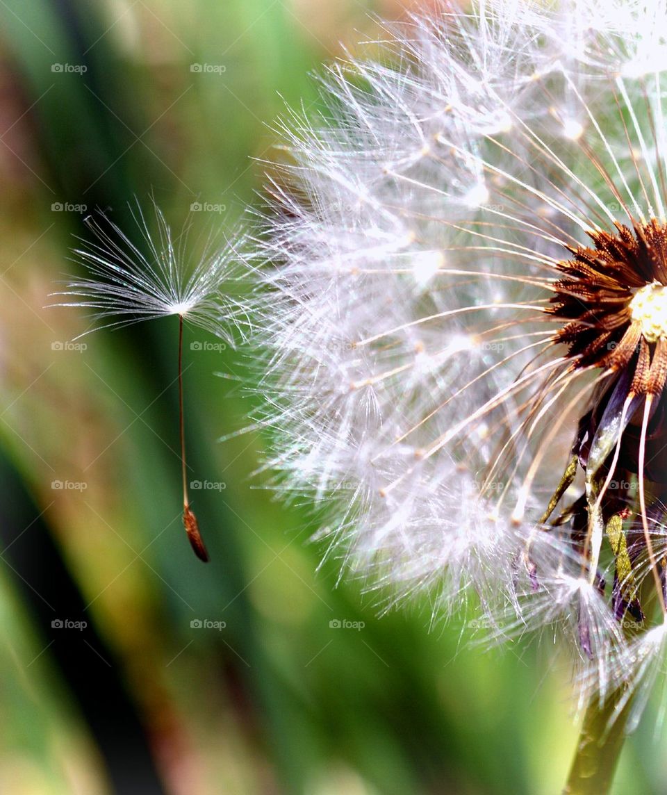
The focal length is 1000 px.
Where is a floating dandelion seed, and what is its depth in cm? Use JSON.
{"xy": [152, 298], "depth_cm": 4.4}
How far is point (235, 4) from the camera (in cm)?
4.9
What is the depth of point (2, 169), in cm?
5.1
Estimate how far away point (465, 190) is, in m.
0.042
